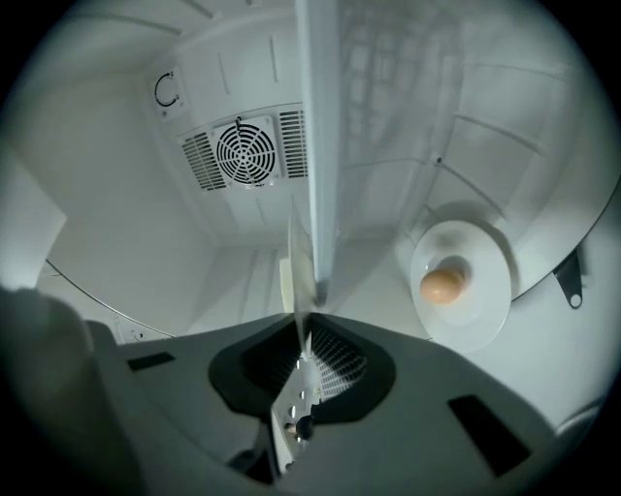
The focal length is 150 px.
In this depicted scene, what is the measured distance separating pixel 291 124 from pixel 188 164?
0.548 feet

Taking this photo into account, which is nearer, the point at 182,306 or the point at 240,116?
the point at 240,116

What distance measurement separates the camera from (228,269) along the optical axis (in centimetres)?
26.2

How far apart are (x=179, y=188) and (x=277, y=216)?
0.582 ft

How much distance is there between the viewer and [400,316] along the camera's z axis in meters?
0.19

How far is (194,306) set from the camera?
8.13 inches

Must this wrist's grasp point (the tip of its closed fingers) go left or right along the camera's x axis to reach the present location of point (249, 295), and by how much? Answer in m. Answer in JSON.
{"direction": "left", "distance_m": 0.092}

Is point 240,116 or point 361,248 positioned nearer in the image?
point 240,116

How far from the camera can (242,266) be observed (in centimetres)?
26.6

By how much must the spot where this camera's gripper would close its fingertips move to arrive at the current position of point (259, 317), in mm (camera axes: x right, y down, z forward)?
(-68, 58, 96)

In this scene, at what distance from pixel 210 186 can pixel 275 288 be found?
0.20 m

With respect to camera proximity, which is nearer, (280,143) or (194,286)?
(280,143)

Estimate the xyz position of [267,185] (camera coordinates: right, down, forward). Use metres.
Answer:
(-0.064, -0.090, 0.209)

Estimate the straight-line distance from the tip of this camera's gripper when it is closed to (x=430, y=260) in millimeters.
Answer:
182

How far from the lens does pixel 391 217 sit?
0.25 m

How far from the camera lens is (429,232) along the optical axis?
6.36 inches

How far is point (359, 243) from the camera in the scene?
0.28m

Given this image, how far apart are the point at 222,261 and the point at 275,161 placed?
220mm

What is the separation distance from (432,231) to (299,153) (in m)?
0.20

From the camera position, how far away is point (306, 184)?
211 mm

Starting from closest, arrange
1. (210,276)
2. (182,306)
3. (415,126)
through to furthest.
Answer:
(415,126)
(182,306)
(210,276)

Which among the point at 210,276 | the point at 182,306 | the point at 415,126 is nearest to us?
the point at 415,126

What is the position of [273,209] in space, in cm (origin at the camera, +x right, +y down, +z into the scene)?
(-6.2, -6.0, 24.4)

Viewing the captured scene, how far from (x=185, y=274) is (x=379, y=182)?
0.35m

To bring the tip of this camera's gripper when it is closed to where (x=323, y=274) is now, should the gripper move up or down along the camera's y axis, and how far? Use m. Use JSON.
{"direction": "up", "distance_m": 0.035}

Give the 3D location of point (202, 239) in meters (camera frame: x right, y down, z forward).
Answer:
(-0.207, -0.009, 0.247)

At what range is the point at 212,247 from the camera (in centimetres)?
27.1
